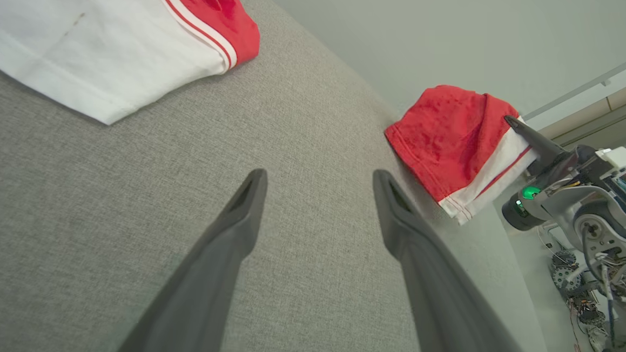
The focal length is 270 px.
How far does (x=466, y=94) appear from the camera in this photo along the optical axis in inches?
13.00

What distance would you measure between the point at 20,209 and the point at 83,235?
0.094 feet

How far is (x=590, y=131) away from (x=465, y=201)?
4.11 m

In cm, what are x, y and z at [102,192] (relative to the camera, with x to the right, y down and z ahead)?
(-10.9, 0.9, 13.4)

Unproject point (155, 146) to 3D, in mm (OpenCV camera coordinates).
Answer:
(-94, -18, 157)

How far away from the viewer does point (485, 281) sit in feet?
1.25

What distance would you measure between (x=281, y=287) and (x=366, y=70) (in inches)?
26.28

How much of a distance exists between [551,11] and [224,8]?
0.76 meters

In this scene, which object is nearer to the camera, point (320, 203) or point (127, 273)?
point (127, 273)

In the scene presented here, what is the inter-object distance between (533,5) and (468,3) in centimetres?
15.2

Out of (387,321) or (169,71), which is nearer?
(169,71)

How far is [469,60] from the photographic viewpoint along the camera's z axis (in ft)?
2.19

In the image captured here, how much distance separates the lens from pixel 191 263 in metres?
0.06

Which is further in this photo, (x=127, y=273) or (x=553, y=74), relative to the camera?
(x=553, y=74)

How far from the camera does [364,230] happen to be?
24.4 centimetres

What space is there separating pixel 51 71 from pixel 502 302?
54.9cm

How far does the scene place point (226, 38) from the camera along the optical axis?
197 mm

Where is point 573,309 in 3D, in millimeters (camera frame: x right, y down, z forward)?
(2247, 1153, 2205)

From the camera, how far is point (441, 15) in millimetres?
594

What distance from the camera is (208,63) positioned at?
17.9 cm

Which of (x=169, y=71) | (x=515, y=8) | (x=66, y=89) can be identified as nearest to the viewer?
(x=66, y=89)

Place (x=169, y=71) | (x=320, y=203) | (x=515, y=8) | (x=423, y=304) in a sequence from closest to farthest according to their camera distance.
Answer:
(x=423, y=304)
(x=169, y=71)
(x=320, y=203)
(x=515, y=8)

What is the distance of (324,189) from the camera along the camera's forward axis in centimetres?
23.1
